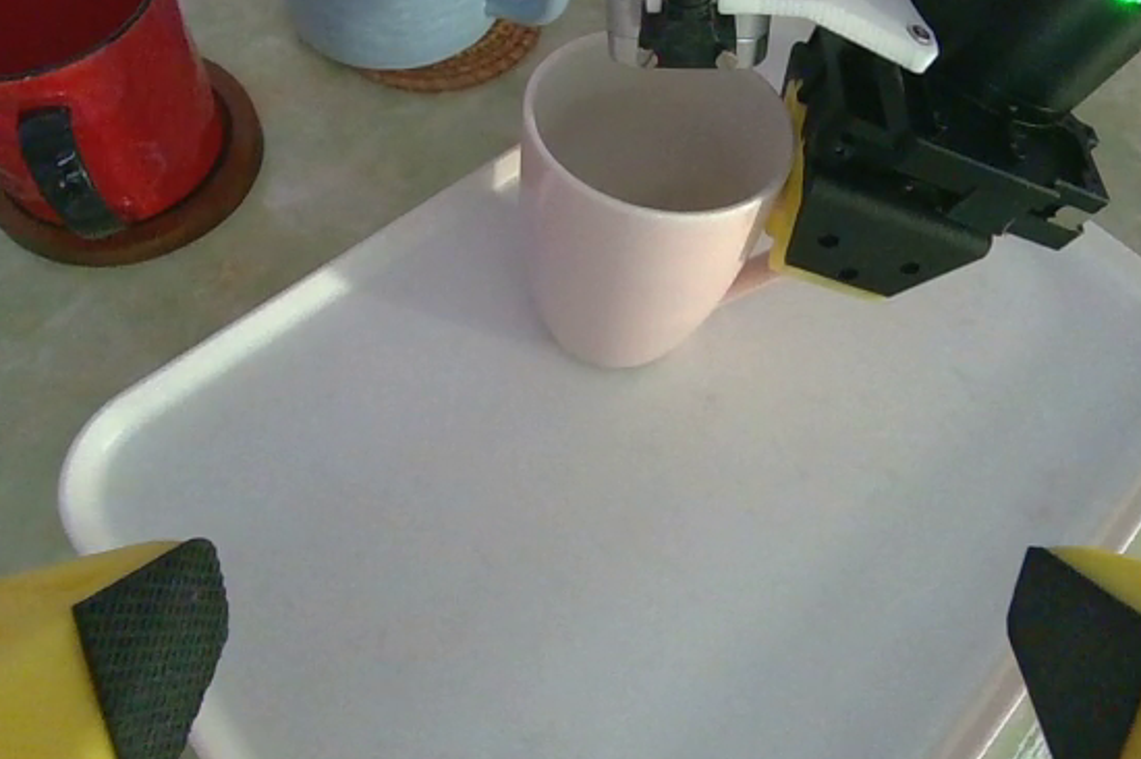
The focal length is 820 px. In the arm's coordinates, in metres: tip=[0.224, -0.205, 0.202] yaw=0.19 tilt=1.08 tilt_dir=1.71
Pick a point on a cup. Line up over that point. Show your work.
Cup: at (635, 231)
Going straight down, the gripper lands at: (559, 697)
Offset right in the image ≈ 0.013 m
Offset up in the image ≈ 0.104 m
Image right, in the arm's axes = (cos(yaw), sin(yaw)) = (cos(0.19), sin(0.19)) = (0.982, 0.189)
Image up, in the arm's axes = (-sin(yaw), cos(yaw)) = (-0.189, 0.982)
Move = offset right × image right + offset up × image up = 0.013 × (0.982, 0.189) + 0.104 × (-0.189, 0.982) = (-0.007, 0.105) m
Goal = tip + move = (0.224, -0.205) + (-0.007, 0.105) = (0.217, -0.100) m
Distance to move = √((-0.007)² + 0.105²) = 0.105 m
Lined up already (within 0.02 m)? 0.105 ≥ 0.02, so no
